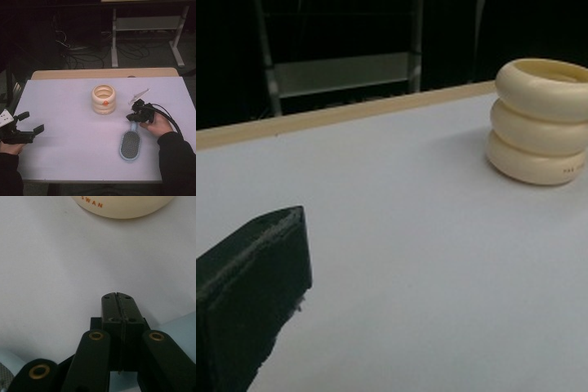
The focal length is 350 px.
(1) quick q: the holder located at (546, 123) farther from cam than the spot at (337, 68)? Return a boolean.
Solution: false
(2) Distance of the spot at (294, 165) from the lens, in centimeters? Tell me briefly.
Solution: Maybe 34.8 cm.
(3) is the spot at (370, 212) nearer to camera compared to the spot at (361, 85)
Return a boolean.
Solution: true
